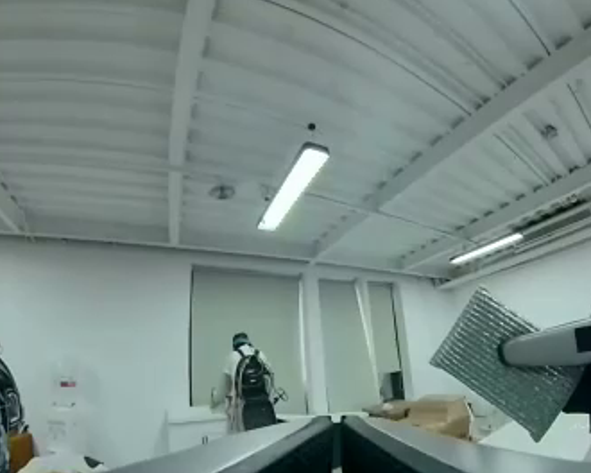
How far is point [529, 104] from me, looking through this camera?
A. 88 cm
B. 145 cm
B
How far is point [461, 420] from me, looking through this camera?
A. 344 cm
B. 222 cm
B
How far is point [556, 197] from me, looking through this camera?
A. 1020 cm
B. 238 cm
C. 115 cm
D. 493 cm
B
